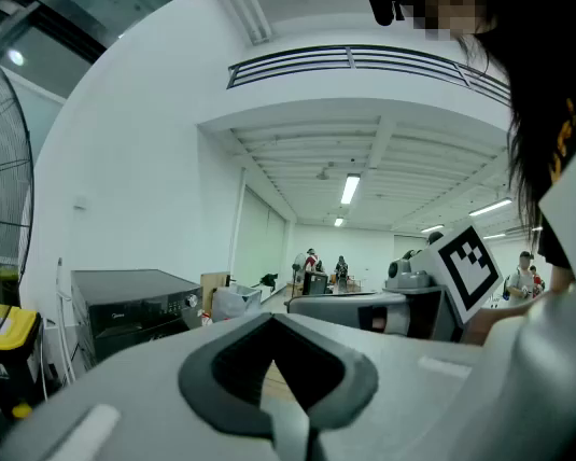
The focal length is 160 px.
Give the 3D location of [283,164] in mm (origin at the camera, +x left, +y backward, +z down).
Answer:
(61, -2668, -1131)

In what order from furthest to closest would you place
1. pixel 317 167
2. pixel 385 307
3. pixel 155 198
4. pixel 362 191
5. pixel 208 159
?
pixel 362 191
pixel 317 167
pixel 208 159
pixel 155 198
pixel 385 307

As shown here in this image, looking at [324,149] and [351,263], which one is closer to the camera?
[324,149]

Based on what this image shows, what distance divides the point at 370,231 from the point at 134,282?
6228 mm

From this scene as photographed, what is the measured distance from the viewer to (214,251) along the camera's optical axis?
198.1cm

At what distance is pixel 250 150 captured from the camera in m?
2.325

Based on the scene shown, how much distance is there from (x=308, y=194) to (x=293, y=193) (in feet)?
1.221

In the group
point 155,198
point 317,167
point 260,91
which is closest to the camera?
point 155,198

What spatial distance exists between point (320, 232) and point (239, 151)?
4.302m

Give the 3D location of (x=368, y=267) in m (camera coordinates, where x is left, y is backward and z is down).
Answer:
(-2.786, -5.292, 1.257)

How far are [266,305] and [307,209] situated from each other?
10.095 feet

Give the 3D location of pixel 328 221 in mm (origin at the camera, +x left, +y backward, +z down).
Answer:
(-1418, -5598, -318)

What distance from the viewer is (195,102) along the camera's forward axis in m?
1.335

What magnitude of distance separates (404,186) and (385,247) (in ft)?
10.604

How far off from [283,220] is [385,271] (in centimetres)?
398.7

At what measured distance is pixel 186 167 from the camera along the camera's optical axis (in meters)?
1.416

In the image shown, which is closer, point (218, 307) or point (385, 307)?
point (385, 307)

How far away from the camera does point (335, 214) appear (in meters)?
5.247

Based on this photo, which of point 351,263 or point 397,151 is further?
point 351,263

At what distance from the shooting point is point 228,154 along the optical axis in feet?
6.847

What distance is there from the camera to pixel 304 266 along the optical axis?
4061mm

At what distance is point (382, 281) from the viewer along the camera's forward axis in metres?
5.137

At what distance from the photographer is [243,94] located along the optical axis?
52.85 inches
